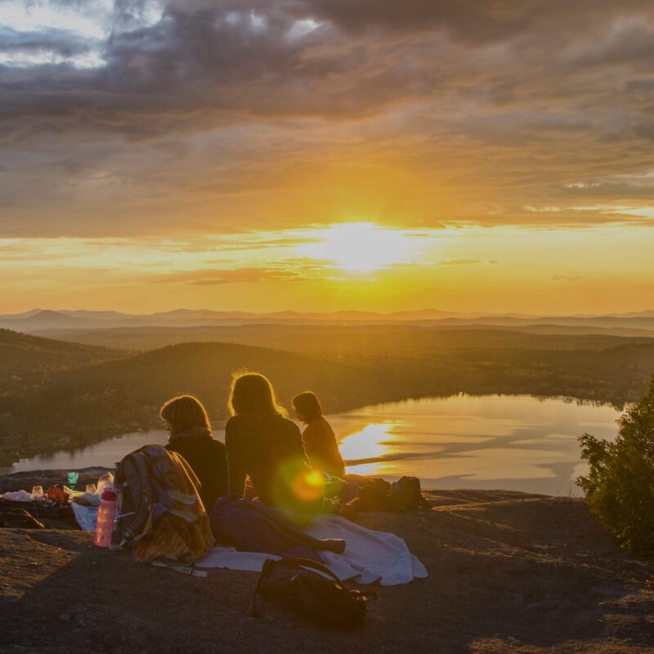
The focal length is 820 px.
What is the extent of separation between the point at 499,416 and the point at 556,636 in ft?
131

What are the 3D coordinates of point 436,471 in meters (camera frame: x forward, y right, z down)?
(28.55, 3.80, 5.02)

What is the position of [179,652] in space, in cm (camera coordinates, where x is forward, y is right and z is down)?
(561, -101, 223)

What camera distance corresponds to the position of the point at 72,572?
22.3 ft

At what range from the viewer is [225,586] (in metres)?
6.97

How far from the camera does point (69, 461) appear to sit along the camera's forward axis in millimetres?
30625

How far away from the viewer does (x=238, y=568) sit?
295 inches

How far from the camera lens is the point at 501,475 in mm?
27812

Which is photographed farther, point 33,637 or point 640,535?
point 640,535

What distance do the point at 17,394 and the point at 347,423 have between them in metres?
17.2

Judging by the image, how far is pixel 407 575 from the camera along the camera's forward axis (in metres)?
8.10

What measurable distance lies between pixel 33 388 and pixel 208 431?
130 ft

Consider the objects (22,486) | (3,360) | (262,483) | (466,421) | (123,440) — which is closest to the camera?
(262,483)

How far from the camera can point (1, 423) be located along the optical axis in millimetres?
36188

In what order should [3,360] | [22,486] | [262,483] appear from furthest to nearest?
[3,360] > [22,486] > [262,483]

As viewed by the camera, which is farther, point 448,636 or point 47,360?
point 47,360

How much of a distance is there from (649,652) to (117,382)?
40.9 meters

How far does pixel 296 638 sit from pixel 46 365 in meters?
52.4

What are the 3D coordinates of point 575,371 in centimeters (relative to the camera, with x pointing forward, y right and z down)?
(6831, 2067, 371)

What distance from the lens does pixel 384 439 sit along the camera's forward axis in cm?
3616

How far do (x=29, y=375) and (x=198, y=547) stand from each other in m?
46.2

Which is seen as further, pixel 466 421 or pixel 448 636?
pixel 466 421

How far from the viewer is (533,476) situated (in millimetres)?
27828
